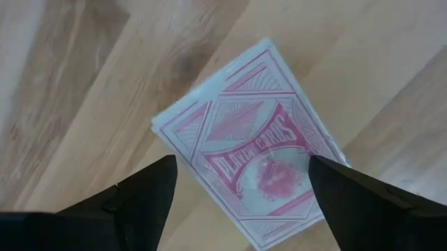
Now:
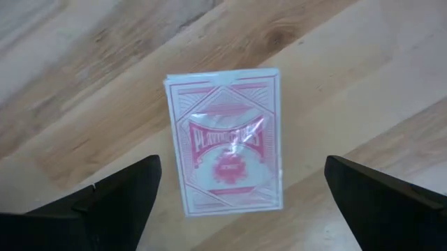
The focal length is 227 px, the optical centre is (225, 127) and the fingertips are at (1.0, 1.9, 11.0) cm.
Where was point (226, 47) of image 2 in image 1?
[137, 97]
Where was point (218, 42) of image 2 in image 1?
[126, 95]
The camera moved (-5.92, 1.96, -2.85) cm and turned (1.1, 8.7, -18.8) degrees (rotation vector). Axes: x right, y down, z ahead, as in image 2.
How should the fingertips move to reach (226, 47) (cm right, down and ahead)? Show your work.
Match in image 1: (137, 97)
Lens distortion: small
Without the rotation = (137, 97) rotated by (-1.1, -8.7, 18.8) degrees = (111, 65)
Shift in x = 111 − 226 = -115 px
Pixels from centre = 111 − 225 = -114 px
Depth = (focal length × move right − pixels from centre × move ahead) ÷ shift = (227 × (-5.92) − (-114) × (-2.85)) ÷ (-115) = (-1343.84 − 324.9) ÷ (-115) = -1668.74 ÷ (-115) = 14.5 cm
Right of the camera = (x − centre x) × depth ÷ focal length = (226 − 225) × 14.5 ÷ 227 = 0.1 cm
Down from the camera = (y − centre y) × depth ÷ focal length = (47 − 127) × 14.5 ÷ 227 = -5.1 cm
From the fingertips = (right, down, depth) − fingertips = (0.1, -5.1, 14.5) − (1.0, 1.9, 11.0) = (-0.9, -7.0, 3.5) cm
If I closed now, would that point be between the fingertips? no
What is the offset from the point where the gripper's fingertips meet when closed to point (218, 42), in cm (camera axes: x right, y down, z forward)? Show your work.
Match in image 1: (126, 95)
Lens distortion: small
Without the rotation = (126, 95) rotated by (-1.1, -8.7, 18.8) degrees = (100, 59)
Shift in x = 100 − 218 = -118 px
Pixels from centre = 100 − 225 = -125 px
Depth = (focal length × move right − pixels from centre × move ahead) ÷ shift = (227 × (-5.92) − (-125) × (-2.85)) ÷ (-118) = (-1343.84 − 356.25) ÷ (-118) = -1700.09 ÷ (-118) = 14.4 cm
Right of the camera = (x − centre x) × depth ÷ focal length = (218 − 225) × 14.4 ÷ 227 = -0.4 cm
Down from the camera = (y − centre y) × depth ÷ focal length = (42 − 127) × 14.4 ÷ 227 = -5.4 cm
From the fingertips = (right, down, depth) − fingertips = (-0.4, -5.4, 14.4) − (1.0, 1.9, 11.0) = (-1.4, -7.3, 3.4) cm
If I closed now, would that point be between the fingertips? no
